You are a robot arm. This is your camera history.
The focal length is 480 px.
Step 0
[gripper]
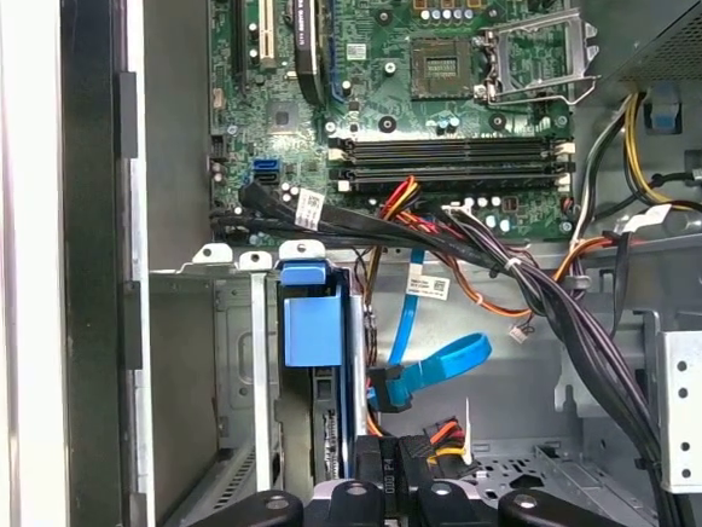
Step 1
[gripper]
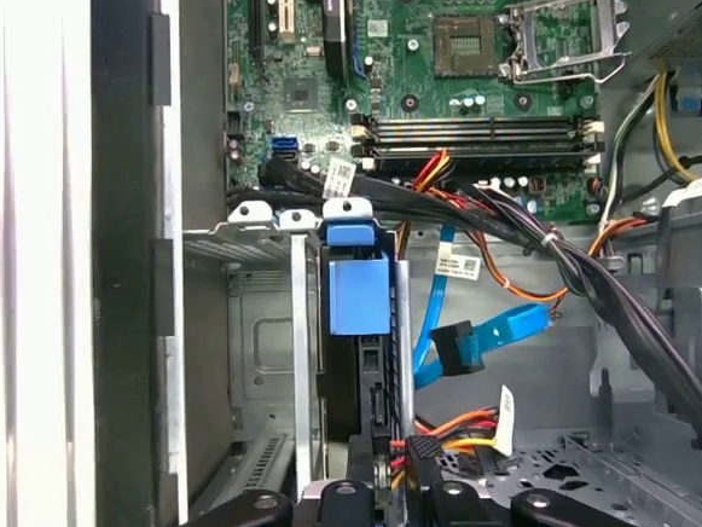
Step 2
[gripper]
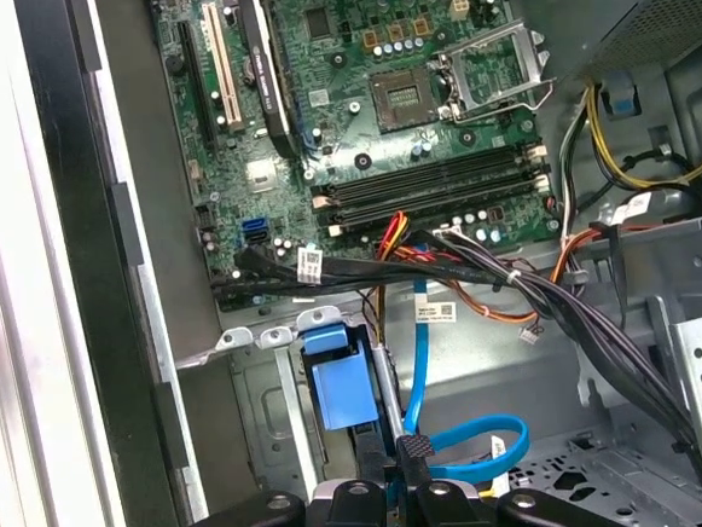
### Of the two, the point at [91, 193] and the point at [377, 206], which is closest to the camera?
the point at [91, 193]

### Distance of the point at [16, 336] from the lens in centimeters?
roughly 34.6 centimetres

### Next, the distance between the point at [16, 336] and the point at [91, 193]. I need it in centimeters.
roughly 23.9 centimetres

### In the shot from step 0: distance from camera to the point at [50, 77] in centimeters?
roughly 35.1 centimetres

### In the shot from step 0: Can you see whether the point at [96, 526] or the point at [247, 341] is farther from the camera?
the point at [247, 341]

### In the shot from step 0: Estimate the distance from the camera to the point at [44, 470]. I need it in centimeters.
roughly 34.1 centimetres

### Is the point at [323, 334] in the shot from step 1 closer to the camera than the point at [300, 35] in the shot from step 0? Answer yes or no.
yes

